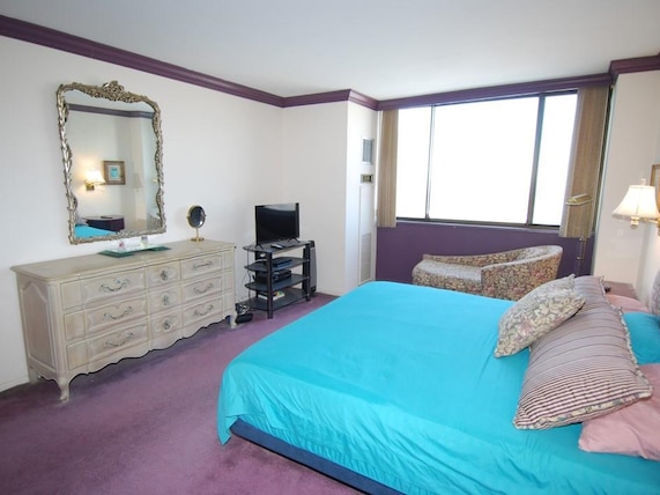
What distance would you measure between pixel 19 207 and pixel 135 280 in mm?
954

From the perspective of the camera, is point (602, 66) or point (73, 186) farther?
point (602, 66)

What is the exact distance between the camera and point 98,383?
2849mm

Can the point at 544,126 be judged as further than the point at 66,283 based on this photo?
Yes

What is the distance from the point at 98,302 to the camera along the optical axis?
2.72m

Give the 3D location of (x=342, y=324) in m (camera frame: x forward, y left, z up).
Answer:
(2.44, -0.08, -0.49)

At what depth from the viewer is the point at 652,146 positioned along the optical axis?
3.56m

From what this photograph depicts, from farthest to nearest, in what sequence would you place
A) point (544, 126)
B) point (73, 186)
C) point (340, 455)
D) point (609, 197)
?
point (544, 126)
point (609, 197)
point (73, 186)
point (340, 455)

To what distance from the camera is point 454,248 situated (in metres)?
5.12

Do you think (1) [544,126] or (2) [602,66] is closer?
(2) [602,66]

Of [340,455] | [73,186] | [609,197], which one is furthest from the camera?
[609,197]

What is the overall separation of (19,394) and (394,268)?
14.4ft

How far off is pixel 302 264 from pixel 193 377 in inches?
86.5

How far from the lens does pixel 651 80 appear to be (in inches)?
138

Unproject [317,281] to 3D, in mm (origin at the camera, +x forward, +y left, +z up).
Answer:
(5239, 181, -470)

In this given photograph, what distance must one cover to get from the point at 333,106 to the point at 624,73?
2905mm

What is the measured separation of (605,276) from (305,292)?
3202 millimetres

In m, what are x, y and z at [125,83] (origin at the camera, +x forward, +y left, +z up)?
(3.32, 1.82, 1.45)

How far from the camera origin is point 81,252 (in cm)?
309

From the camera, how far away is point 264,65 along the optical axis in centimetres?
364

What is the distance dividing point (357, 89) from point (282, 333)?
3420 mm

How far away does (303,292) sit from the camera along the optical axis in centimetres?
496

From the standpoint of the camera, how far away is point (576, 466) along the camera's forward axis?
4.27 feet
